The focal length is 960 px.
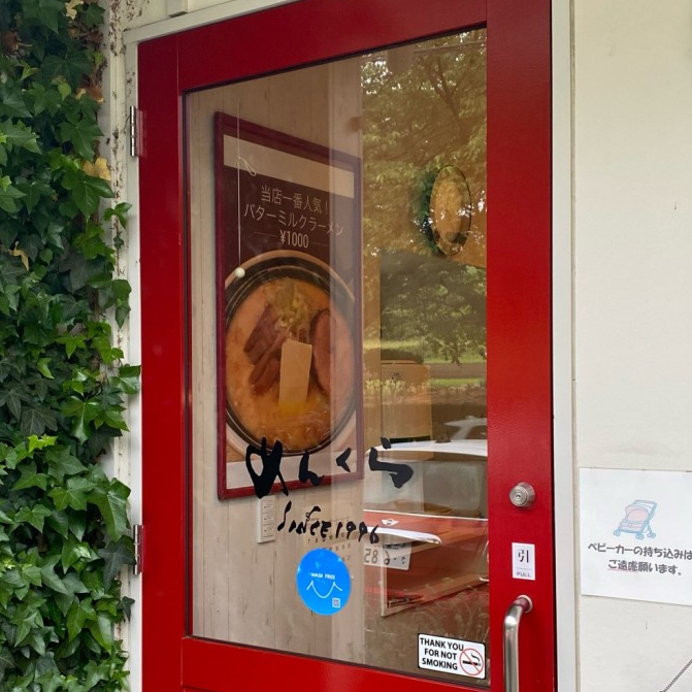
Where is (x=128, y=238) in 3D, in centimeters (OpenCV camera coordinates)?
(-55, -27, 243)

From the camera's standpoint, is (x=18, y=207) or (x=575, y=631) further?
(x=18, y=207)

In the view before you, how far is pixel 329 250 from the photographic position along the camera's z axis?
2134 mm

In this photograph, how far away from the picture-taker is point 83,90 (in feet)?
8.05

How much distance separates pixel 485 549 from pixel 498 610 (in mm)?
120

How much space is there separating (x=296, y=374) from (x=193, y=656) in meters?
0.73

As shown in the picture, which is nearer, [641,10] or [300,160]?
[641,10]

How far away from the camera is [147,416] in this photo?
2370mm

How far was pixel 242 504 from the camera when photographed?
2232 millimetres

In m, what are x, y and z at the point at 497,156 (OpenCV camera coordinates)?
(0.30, -0.37, 1.91)

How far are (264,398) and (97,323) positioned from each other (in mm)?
481

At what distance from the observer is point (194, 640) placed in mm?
2260

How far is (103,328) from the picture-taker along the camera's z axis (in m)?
2.36

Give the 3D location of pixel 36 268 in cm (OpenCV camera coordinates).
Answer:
(-73, -18, 224)

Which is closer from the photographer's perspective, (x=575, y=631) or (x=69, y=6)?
(x=575, y=631)

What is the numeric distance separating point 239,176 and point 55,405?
2.31ft

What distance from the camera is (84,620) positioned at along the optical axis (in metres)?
2.23

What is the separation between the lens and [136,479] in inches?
94.0

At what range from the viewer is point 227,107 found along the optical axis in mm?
2323

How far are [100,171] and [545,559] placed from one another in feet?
4.75

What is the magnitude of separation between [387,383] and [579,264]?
47 centimetres
